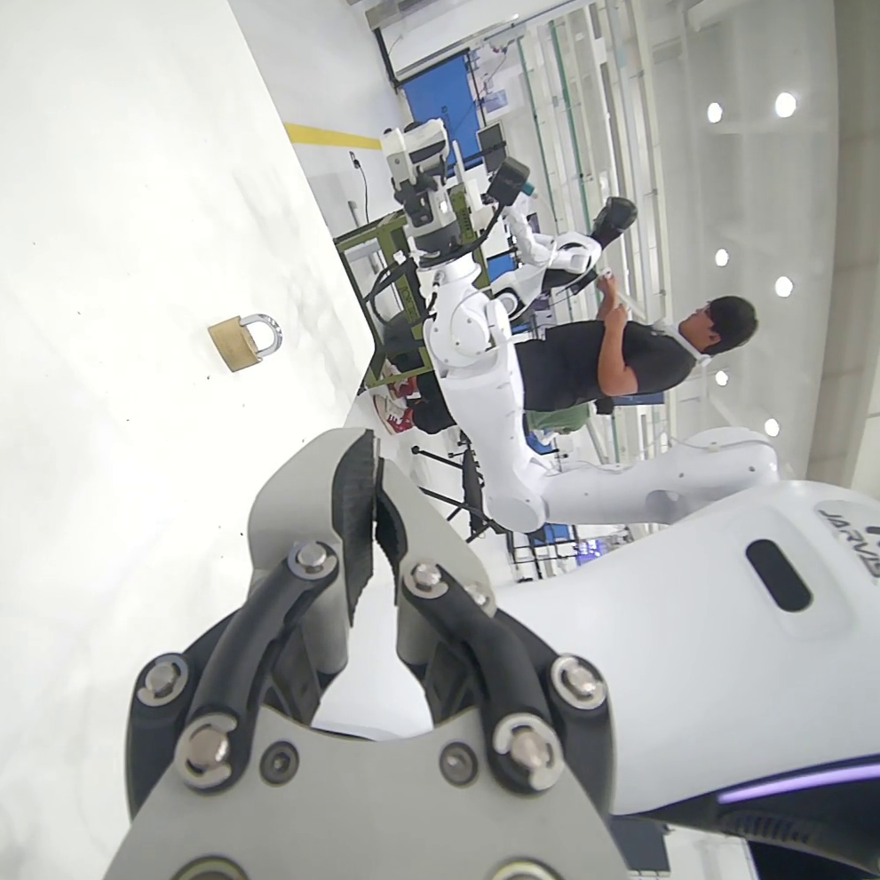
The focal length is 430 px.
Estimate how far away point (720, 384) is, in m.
4.840
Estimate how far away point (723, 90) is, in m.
3.374
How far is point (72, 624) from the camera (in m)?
0.223
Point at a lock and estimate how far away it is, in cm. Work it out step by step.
Pixel: (231, 335)
Edges: (239, 317), (257, 362)
Span in the image = √((257 - 239)² + (362 - 317)²) = 48 px
Real span ≈ 4.1 cm
Distance = focal length · real span / span in the image = 430 · 4.1 / 48 = 36.7 cm
